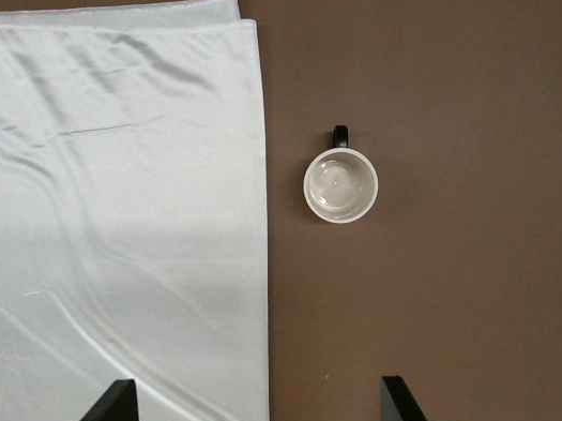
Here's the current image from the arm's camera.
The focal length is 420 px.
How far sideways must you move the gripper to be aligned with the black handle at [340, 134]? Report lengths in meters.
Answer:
Right: 0.086 meters.
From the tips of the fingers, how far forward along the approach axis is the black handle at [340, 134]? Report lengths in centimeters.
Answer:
40.2 centimeters.
